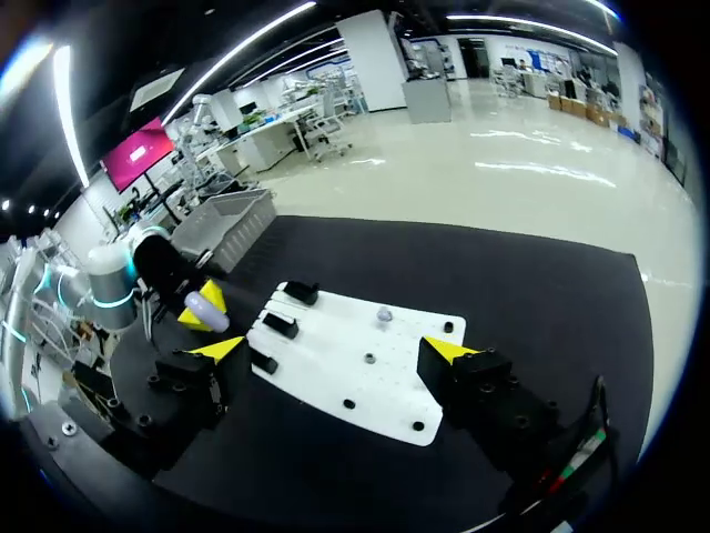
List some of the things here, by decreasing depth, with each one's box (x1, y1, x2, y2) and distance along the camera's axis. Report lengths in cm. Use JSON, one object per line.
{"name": "white desk", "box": [195, 141, 244, 177], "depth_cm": 368.7}
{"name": "white desk", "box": [195, 103, 317, 171], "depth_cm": 339.3}
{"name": "white office chair", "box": [305, 91, 352, 162], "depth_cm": 289.0}
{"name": "gray plastic crate", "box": [172, 189, 276, 273], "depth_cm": 67.1}
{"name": "black plastic clip", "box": [283, 281, 320, 305], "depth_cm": 33.2}
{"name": "black plastic clip", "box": [263, 313, 298, 340], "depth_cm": 30.8}
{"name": "black plastic clip", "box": [251, 349, 278, 375], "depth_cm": 26.8}
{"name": "white perforated board", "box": [246, 283, 466, 446], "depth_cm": 26.2}

